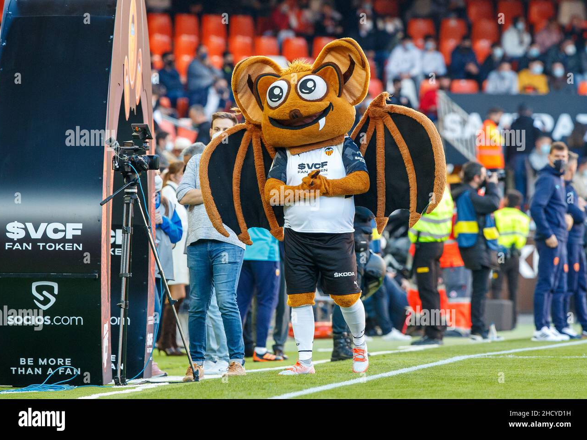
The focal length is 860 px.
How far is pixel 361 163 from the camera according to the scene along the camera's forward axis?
5.90m

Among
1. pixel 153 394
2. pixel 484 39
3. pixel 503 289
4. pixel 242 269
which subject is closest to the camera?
pixel 153 394

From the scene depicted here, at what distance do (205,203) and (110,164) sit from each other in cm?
72

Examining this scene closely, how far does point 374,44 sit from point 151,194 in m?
15.1

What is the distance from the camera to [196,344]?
6493 millimetres

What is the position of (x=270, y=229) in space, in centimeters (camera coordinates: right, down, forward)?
(-17, 7, 632)

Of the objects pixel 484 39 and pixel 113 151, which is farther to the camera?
pixel 484 39

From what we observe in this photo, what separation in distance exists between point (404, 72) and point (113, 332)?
47.8 feet

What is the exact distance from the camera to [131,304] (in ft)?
23.1

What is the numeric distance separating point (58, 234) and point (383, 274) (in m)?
3.50

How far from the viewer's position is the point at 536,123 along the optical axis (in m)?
16.6

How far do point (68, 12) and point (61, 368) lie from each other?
2.52 meters

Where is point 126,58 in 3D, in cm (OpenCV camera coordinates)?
(-128, -125, 662)

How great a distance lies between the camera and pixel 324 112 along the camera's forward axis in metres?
5.90

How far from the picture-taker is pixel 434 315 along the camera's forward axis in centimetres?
978

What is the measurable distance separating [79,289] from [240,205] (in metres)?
1.29

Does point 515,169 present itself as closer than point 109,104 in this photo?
No

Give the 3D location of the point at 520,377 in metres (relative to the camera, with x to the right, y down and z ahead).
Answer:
(1.58, 1.09, 5.96)

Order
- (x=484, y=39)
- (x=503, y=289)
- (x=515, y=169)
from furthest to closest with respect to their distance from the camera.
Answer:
(x=484, y=39)
(x=515, y=169)
(x=503, y=289)

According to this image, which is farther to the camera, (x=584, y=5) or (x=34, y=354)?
(x=584, y=5)

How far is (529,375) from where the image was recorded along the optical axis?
606 centimetres

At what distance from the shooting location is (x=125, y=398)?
480 centimetres

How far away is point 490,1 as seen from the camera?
2340 cm
